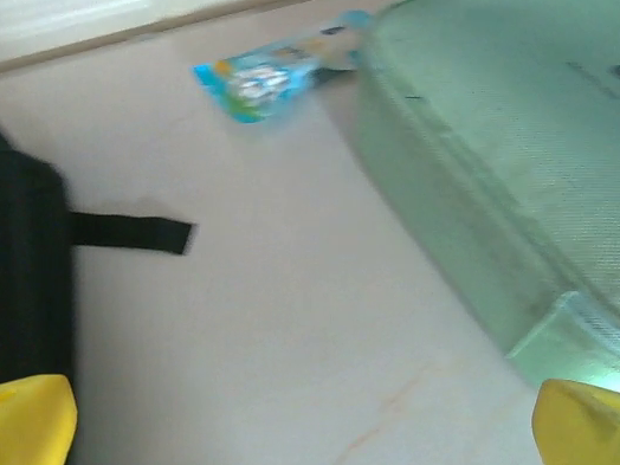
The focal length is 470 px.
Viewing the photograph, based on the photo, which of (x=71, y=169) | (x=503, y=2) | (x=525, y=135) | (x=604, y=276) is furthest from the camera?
(x=71, y=169)

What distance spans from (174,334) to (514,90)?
0.240m

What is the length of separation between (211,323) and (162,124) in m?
0.184

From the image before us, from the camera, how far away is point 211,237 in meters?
0.320

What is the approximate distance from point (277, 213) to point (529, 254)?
171mm

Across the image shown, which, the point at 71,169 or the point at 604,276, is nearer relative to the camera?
the point at 604,276

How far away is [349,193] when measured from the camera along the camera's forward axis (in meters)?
0.331

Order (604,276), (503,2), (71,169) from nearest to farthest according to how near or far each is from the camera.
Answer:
(604,276)
(503,2)
(71,169)

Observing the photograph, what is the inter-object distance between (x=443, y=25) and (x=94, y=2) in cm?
34.0

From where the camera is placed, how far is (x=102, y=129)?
38.4 centimetres

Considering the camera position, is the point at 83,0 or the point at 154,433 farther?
the point at 83,0

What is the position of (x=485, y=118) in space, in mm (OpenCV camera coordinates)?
(90, -58, 240)

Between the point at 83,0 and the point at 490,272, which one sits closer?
the point at 490,272

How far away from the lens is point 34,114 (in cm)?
40.2

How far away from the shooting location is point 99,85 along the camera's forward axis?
1.360 feet

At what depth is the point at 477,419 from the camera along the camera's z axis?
24.8cm

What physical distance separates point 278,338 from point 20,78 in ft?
1.197

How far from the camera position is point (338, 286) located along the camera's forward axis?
294mm

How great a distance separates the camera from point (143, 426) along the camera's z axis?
0.845ft

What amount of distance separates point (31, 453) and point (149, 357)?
0.681 ft

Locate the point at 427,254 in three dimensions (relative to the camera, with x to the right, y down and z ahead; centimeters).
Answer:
(7.6, 1.5, 30.1)

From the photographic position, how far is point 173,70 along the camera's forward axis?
41.7 centimetres

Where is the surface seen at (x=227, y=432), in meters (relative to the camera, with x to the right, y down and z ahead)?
(-0.045, 0.110, 0.253)
